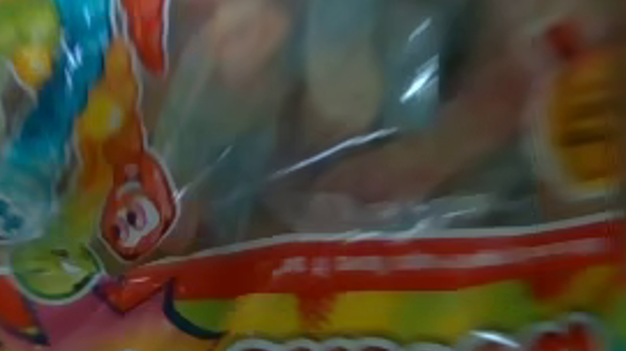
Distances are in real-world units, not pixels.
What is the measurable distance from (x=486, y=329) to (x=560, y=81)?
50mm

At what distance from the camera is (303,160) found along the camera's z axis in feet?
0.458

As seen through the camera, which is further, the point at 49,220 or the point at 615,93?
the point at 615,93

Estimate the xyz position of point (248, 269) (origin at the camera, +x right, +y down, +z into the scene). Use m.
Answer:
(-0.012, 0.017, 0.134)

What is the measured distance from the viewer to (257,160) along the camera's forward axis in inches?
5.44

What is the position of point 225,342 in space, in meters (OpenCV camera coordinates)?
(-0.015, 0.029, 0.129)

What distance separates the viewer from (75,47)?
0.133 meters

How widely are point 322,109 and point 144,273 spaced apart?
4.4cm

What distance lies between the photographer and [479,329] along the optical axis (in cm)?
13.6

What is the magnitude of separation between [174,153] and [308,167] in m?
0.025

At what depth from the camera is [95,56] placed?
13.4 centimetres

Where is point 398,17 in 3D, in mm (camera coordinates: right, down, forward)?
(16, -30, 145)

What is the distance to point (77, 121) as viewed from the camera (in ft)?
0.438

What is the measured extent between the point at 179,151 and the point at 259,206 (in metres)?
0.018

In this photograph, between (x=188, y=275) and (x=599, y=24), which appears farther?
(x=599, y=24)

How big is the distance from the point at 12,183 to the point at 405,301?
7.4cm

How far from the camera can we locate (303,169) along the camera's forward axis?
139 mm

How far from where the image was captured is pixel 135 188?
13.4cm

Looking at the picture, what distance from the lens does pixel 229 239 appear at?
135 millimetres

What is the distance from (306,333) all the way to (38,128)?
2.39 inches
